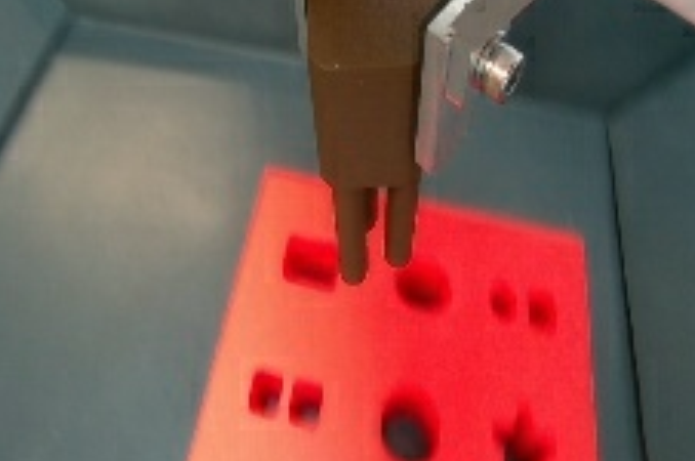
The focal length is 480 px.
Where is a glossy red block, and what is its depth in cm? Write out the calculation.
Pixel: (432, 419)
Endpoints: (210, 374), (591, 374)
Span in the image = 591 − 210 = 381 px
True span ≈ 23.2 cm
Distance = focal length × true span ÷ span in the image = 480 × 23.2 ÷ 381 = 29.2 cm
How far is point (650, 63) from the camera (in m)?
0.392
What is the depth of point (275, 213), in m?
0.336
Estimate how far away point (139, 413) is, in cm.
32.4
